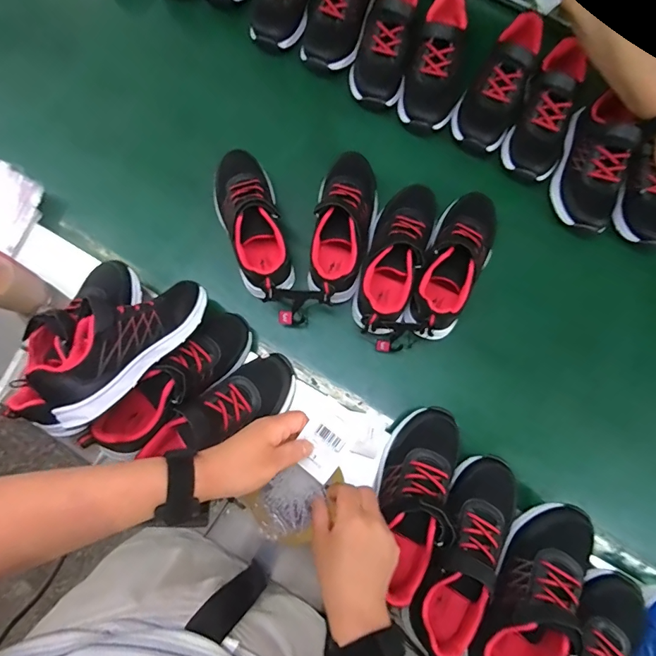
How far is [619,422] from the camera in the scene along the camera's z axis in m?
0.659

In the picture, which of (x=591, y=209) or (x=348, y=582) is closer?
(x=348, y=582)

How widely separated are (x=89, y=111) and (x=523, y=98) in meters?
0.746

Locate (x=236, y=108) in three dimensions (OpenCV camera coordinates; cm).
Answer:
(-15.4, -36.9, 70.1)

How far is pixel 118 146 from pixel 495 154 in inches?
25.41

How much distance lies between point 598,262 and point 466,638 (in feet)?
1.913

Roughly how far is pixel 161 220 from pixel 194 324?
0.253 m

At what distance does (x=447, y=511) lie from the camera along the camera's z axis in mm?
523

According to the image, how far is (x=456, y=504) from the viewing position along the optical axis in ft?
1.706

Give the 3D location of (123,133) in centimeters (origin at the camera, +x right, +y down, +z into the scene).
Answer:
(-36.1, -34.3, 73.3)

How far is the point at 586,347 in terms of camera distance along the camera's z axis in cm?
69.2

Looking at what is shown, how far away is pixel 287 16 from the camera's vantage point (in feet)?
2.295

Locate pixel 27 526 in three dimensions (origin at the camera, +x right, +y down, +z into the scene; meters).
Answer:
(-0.206, 0.136, 0.285)

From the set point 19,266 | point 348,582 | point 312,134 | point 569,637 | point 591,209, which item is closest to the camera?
point 348,582

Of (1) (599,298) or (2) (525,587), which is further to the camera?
(1) (599,298)

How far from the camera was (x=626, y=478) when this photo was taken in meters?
0.638

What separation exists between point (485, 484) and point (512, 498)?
53mm

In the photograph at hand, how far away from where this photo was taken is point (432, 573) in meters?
0.483

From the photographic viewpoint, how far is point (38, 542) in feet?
0.964

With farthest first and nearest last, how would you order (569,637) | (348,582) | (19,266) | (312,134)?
(312,134)
(19,266)
(569,637)
(348,582)

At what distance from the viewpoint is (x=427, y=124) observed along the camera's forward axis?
0.685m

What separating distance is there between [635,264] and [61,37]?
42.81 inches

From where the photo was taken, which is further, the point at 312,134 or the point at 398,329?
the point at 312,134
